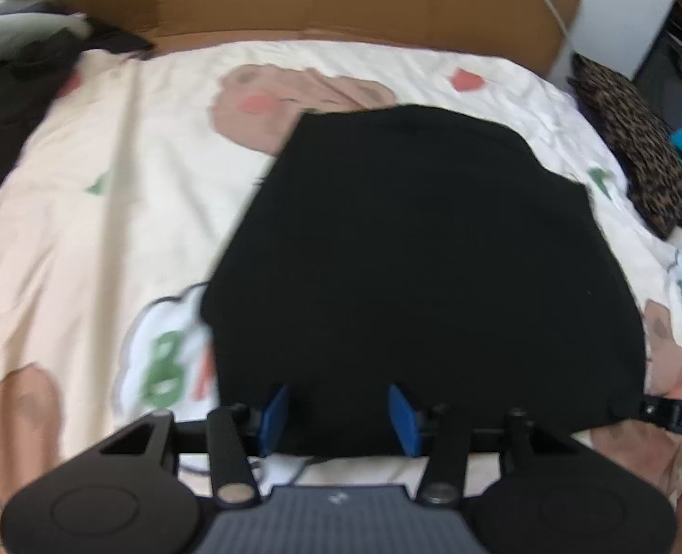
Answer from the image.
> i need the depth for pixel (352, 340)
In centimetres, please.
19.4 cm, roughly.
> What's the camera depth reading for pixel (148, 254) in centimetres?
The depth is 22.8 cm.
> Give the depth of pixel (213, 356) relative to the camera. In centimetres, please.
Maybe 18.9 cm.
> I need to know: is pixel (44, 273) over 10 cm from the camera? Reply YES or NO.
YES.
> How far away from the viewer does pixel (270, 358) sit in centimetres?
Around 18.6 cm.
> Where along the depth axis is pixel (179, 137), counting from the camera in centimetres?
Depth: 29.3 cm.
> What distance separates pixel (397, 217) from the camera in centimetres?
Estimated at 22.9 cm.
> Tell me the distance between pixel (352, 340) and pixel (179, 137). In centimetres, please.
Approximately 25.7 cm.
